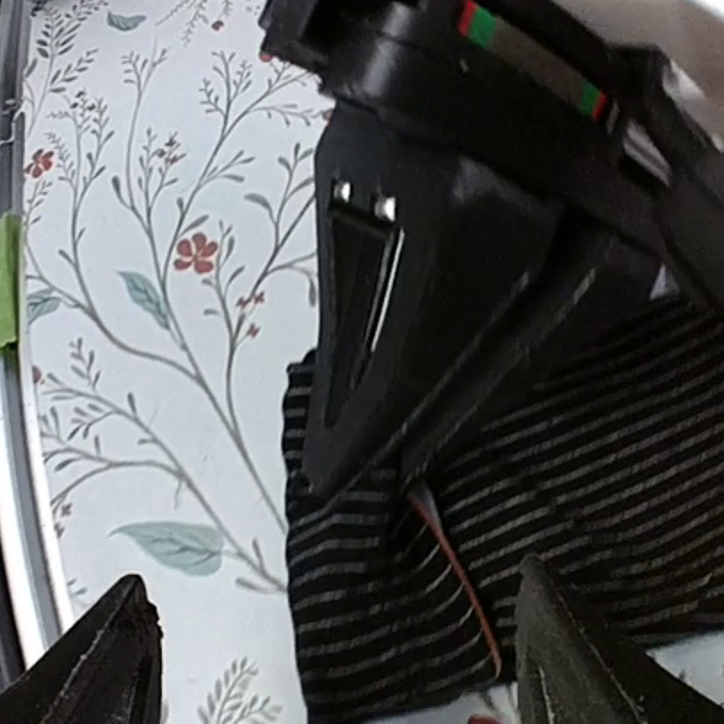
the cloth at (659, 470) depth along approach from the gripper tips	4.3 centimeters
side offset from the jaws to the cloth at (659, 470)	right 8.5 centimeters
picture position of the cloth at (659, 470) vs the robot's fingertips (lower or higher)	higher
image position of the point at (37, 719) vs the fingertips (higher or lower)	lower
